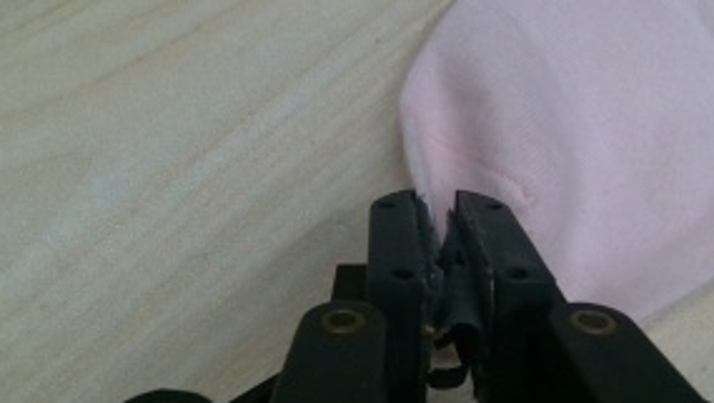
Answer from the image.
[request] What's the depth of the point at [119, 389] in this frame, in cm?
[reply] Close to 10.6 centimeters.
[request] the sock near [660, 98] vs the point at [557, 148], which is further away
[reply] That would be the sock near [660, 98].
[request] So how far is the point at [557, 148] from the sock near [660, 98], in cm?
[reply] approx 4.2 centimeters
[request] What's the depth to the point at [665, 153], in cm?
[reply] Around 11.9 centimeters.
